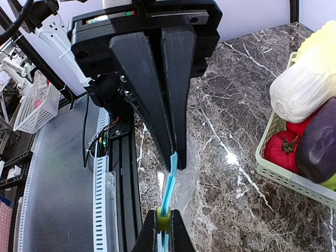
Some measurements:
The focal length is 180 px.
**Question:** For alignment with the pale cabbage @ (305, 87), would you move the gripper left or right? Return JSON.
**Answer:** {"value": "right"}

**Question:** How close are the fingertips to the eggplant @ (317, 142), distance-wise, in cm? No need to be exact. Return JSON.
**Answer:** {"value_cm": 20}

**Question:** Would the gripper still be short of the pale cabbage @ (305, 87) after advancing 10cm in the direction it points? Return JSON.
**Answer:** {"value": true}

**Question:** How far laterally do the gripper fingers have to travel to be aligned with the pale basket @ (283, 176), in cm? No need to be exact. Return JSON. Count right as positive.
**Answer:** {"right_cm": 17}

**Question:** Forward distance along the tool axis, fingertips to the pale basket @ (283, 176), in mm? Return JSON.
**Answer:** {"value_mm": 93}

